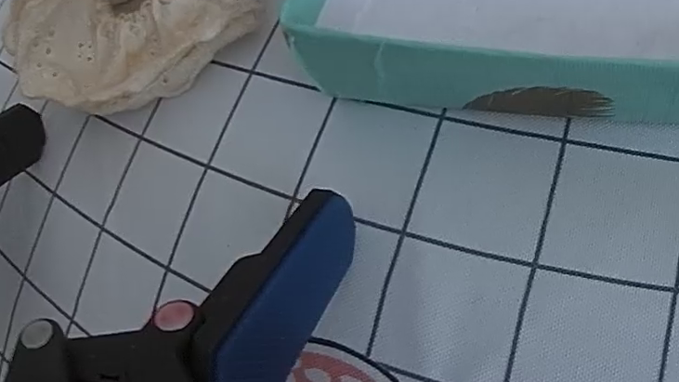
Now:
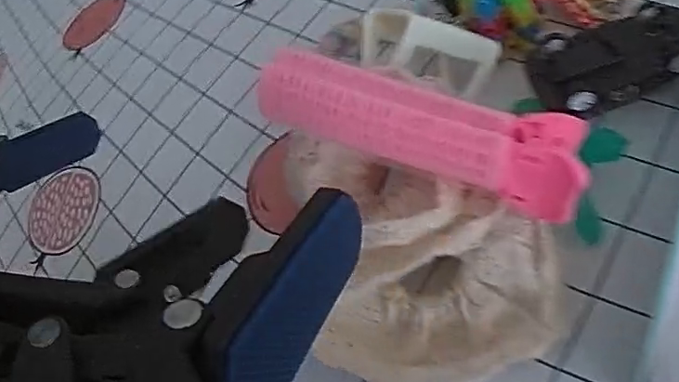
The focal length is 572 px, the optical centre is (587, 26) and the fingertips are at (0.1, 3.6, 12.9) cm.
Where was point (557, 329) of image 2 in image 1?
[246, 18]
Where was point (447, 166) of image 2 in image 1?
out of view
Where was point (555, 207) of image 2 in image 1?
out of view
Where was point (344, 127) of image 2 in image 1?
out of view
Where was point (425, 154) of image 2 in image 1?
out of view
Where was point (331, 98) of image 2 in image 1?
out of view
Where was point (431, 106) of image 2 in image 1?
out of view
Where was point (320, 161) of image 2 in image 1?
out of view
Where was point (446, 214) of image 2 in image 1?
out of view
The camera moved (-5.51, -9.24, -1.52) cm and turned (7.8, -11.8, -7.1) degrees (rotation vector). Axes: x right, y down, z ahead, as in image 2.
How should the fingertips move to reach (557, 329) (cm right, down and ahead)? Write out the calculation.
In image 1: (246, 18)
Lens distortion: too large to triangulate
Depth by eye ≈ 17.1 cm
Right of the camera ≈ -1.0 cm
Down from the camera ≈ 10.1 cm
From the fingertips = (right, down, depth) - fingertips = (-1.0, 10.1, 17.1) - (0.1, 3.6, 12.9) = (-1.1, 6.5, 4.2) cm
Would the fingertips close on that exact spot? no
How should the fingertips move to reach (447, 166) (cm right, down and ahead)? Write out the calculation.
In image 1: out of view, so can't triangulate
Depth by eye ≈ 17.0 cm
Right of the camera ≈ -4.3 cm
Down from the camera ≈ 4.4 cm
From the fingertips = (right, down, depth) - fingertips = (-4.3, 4.4, 17.0) - (0.1, 3.6, 12.9) = (-4.4, 0.8, 4.1) cm
Would the fingertips close on that exact spot? no
